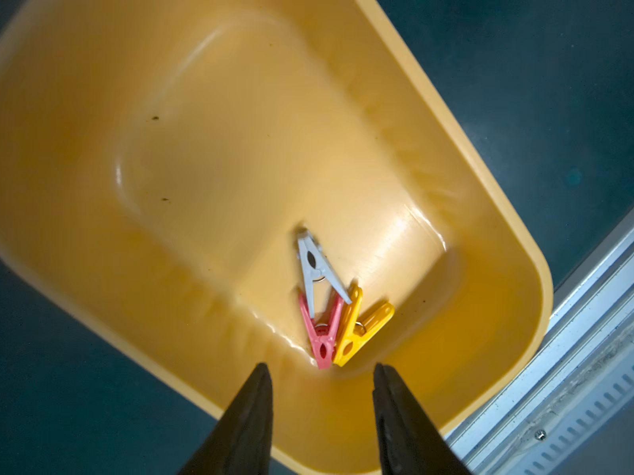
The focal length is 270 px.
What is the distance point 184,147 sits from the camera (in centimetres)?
15.5

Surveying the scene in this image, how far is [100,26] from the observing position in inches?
4.22

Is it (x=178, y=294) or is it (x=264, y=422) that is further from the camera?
(x=178, y=294)

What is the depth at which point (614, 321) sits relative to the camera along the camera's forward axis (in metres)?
0.212

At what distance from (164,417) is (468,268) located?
24.5 cm

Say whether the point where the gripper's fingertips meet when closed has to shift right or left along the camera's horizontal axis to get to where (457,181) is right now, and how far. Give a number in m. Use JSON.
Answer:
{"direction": "right", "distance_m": 0.063}

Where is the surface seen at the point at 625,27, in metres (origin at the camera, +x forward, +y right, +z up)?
(0.153, 0.190, 0.121)

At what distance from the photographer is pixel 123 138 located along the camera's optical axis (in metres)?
0.150

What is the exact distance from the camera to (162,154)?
15.5 centimetres

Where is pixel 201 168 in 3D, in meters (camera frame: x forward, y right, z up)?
(0.158, -0.067, 0.038)

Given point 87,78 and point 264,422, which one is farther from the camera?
point 87,78

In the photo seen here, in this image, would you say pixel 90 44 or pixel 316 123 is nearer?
pixel 90 44

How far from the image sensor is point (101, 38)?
0.111 meters

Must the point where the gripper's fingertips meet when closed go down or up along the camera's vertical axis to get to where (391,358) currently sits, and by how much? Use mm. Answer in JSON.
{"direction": "down", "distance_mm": 33}

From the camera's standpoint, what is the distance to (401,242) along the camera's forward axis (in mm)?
178

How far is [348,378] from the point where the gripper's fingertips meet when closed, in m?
0.115

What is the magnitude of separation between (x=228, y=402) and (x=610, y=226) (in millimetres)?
283

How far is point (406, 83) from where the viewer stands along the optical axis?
0.330 ft

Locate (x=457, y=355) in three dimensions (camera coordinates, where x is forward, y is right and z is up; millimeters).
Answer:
(159, 86, -67)

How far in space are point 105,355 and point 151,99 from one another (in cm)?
16.3

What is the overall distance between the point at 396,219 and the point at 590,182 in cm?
14.4

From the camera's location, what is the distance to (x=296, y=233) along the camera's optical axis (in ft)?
0.567

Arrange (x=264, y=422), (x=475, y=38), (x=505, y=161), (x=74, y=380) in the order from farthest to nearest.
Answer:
(x=74, y=380)
(x=505, y=161)
(x=475, y=38)
(x=264, y=422)

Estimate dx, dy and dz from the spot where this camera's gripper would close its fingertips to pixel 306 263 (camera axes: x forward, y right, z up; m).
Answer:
(0.077, -0.011, 0.033)

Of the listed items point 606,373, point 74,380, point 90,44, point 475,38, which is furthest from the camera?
point 606,373

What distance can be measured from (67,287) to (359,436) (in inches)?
6.64

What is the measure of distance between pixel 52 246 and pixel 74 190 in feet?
0.106
